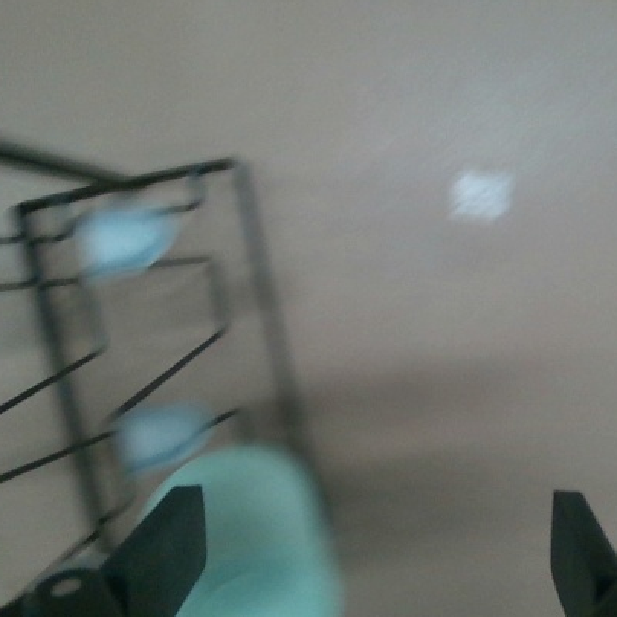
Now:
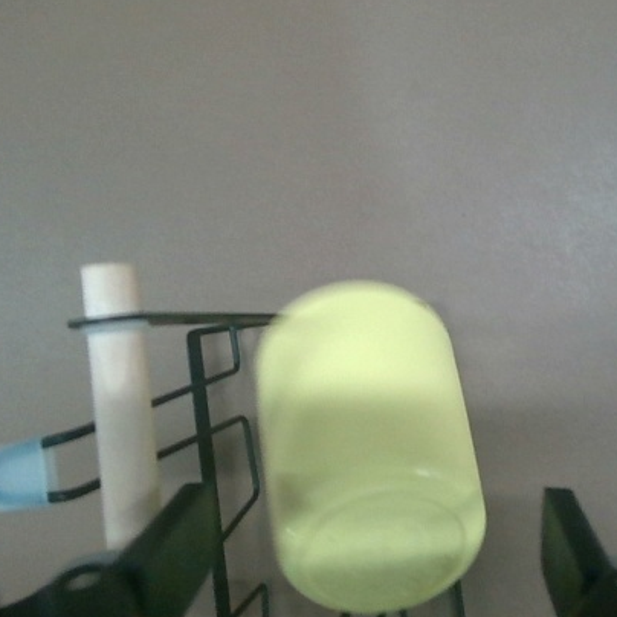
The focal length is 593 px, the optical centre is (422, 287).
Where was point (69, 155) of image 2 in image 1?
out of view
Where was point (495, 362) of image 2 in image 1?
[301, 220]
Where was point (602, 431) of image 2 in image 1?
[399, 273]
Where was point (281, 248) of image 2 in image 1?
[90, 127]
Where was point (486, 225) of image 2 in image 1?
[283, 93]
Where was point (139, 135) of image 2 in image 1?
out of view
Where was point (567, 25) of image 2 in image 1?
out of view
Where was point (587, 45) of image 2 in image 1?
out of view
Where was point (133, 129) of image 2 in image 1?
out of view
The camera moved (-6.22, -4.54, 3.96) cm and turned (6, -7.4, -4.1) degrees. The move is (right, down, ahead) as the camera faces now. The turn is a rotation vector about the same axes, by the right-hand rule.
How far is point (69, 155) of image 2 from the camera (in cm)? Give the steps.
Match in image 1: out of view, so can't triangulate
Depth: about 34.7 cm
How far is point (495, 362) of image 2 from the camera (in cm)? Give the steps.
Match in image 1: (301, 220)
Lens distortion: small
Corrected for the turn = (301, 220) rotated by (-6, 7.4, 4.1) degrees = (382, 277)
Parallax in x = 382 - 495 = -113 px
Pixels from centre = 382 - 422 = -40 px
Depth = (focal length * move right - pixels from centre * move ahead) / parallax = (593 * (-6.22) - (-40) * 3.96) / (-113) = (-3688.46 - (-158.4)) / (-113) = -3530.06 / (-113) = 31.2 cm
